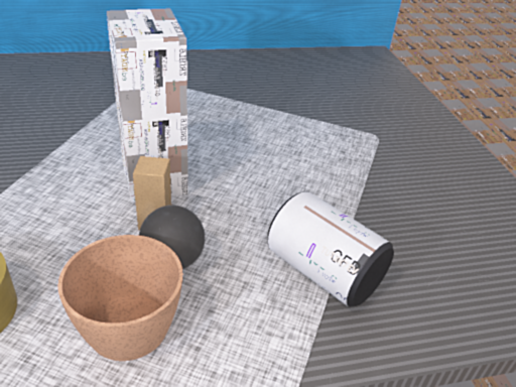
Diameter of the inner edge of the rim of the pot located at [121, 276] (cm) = 9.5
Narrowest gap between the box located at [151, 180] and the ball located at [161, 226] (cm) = 1.0
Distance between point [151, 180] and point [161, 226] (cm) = 6.0
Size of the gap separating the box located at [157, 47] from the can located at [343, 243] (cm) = 13.8
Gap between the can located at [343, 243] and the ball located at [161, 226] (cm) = 6.4
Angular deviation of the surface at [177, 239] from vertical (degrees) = 40
